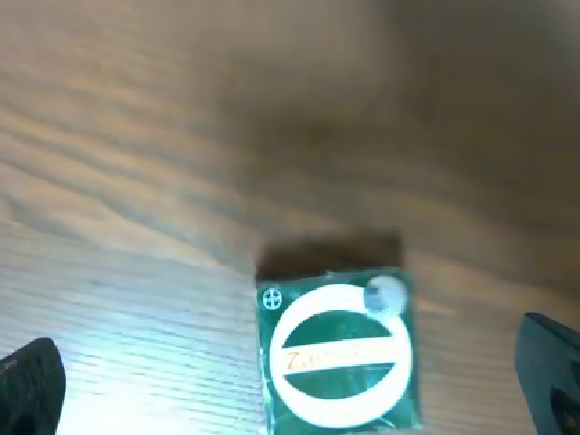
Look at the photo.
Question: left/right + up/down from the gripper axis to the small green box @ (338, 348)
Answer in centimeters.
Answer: 2.5 centimeters right / 5.4 centimeters down

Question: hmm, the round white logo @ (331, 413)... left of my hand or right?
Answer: right

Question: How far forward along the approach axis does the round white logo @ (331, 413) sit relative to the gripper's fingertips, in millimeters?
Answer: about 53 millimeters

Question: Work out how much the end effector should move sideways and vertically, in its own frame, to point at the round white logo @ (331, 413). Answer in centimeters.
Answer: 2.2 centimeters right / 7.5 centimeters down

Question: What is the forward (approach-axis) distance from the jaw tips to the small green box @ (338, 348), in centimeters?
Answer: about 6.5 centimeters

